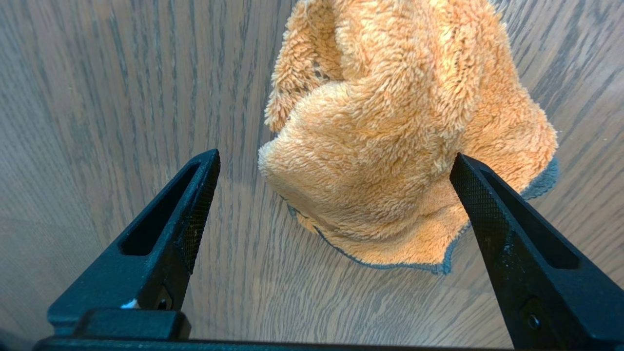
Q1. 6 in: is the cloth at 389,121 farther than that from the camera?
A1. Nope.

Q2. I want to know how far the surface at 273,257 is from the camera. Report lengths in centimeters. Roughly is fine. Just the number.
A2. 23

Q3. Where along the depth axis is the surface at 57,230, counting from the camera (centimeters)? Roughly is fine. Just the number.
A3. 23

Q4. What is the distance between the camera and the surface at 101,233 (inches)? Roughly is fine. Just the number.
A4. 9

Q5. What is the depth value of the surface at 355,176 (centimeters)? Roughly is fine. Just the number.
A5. 11

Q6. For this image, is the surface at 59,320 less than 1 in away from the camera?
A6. Nope.

